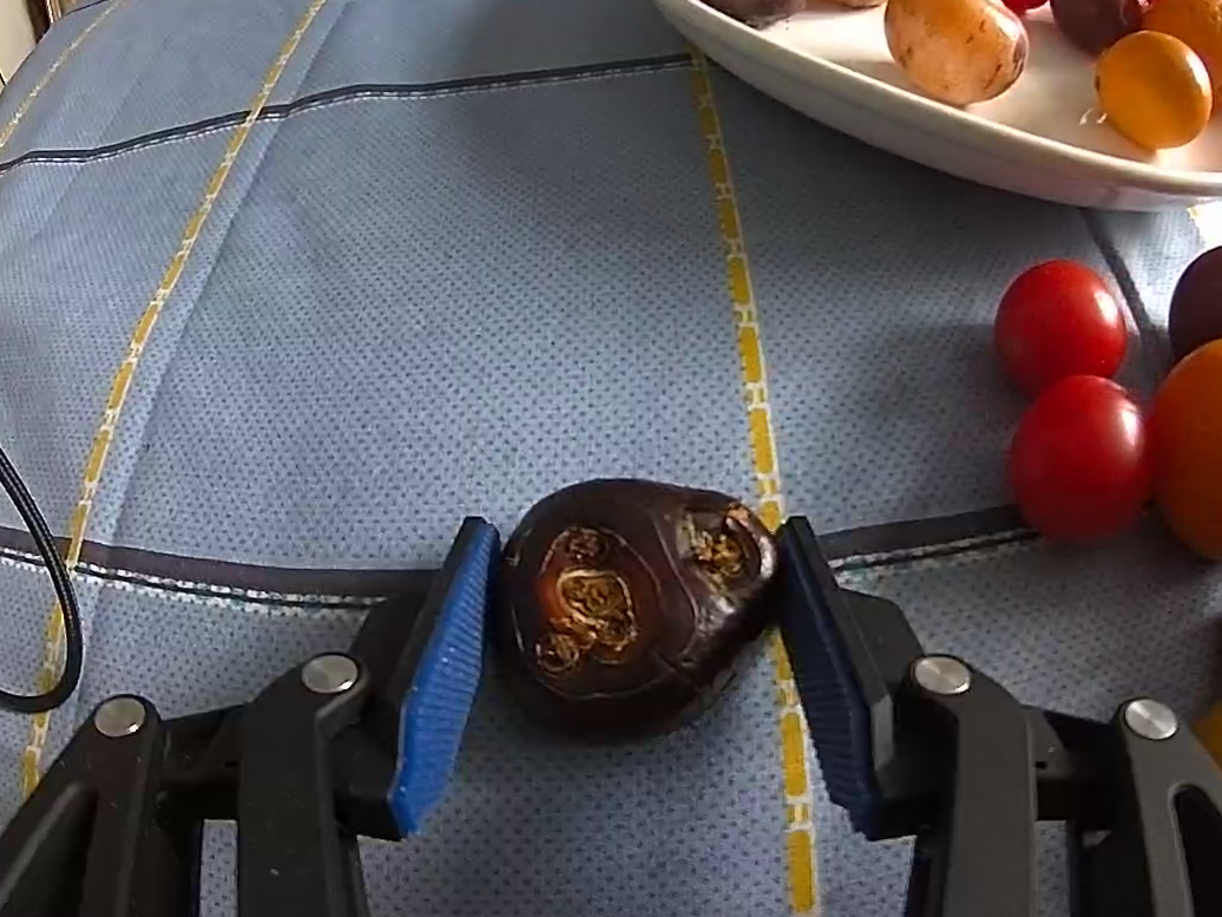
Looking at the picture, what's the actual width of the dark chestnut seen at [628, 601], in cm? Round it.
4 cm
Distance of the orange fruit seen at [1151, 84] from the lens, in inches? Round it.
6 in
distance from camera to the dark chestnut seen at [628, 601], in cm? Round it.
10 cm
